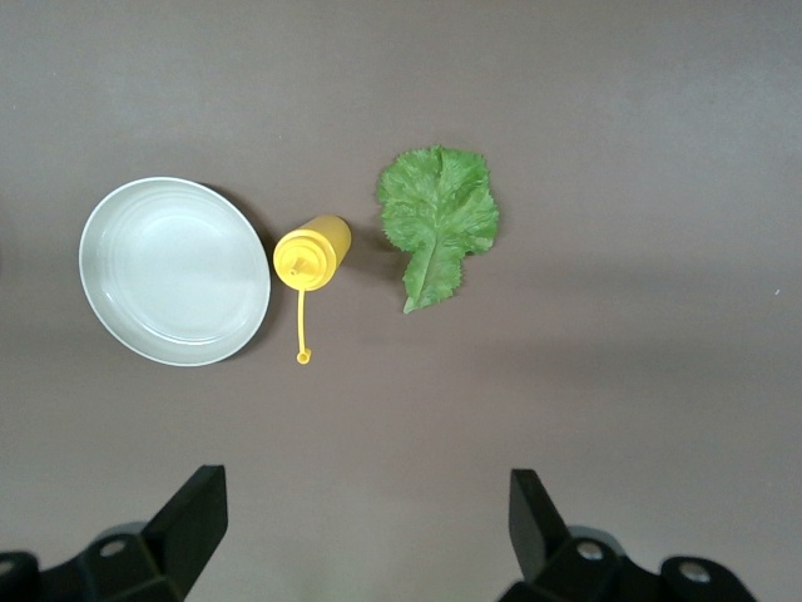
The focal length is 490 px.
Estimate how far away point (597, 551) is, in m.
0.103
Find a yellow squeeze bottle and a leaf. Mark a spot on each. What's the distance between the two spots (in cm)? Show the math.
Yellow squeeze bottle: pixel (307, 257), depth: about 35.6 cm
Leaf: pixel (441, 212), depth: about 47.9 cm
Offset across the image: about 12.1 cm
Depth offset = 47.9 - 35.6 = 12.3 cm
Straight-line distance = sqrt(offset across the image^2 + depth offset^2) = sqrt(12.1^2 + 12.3^2) = 17.3 cm
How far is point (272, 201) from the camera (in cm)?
49.5
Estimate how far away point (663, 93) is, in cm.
45.2
